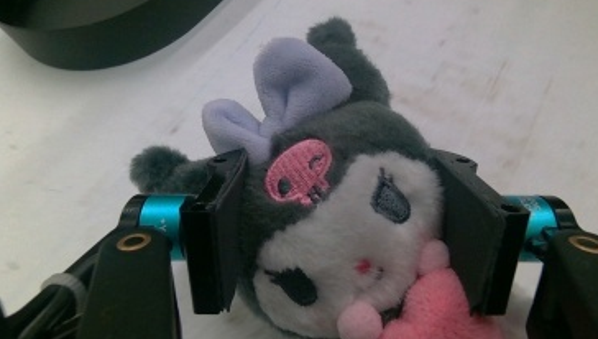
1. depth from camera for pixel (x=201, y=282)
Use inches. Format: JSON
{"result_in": 3.1}
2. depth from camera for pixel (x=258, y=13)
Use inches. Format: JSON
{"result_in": 8.7}
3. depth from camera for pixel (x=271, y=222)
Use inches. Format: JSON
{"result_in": 3.4}
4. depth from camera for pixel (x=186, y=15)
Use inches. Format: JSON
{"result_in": 8.5}
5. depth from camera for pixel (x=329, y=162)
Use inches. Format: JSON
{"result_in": 3.4}
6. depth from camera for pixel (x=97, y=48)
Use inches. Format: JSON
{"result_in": 8.0}
